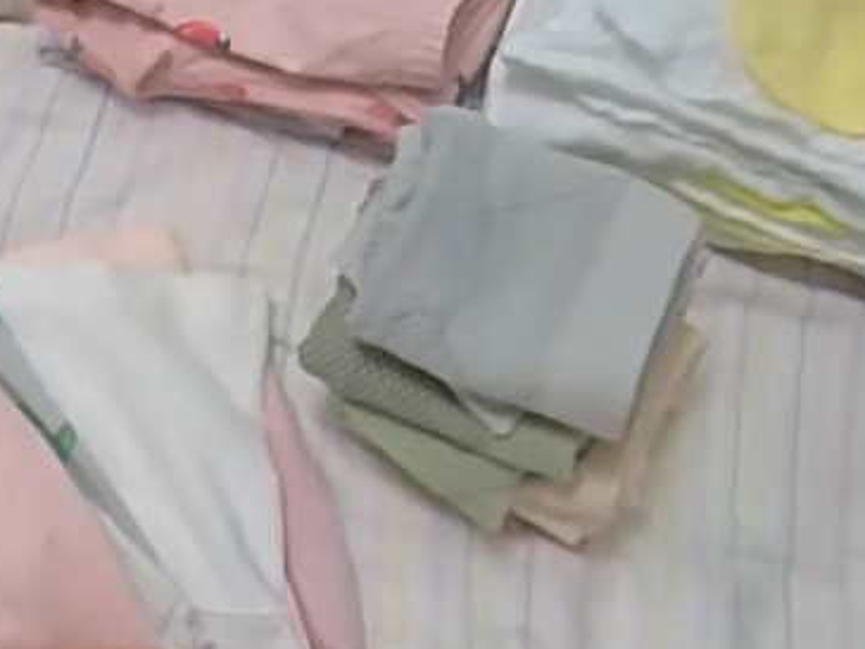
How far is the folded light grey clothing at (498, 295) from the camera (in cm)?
44.0
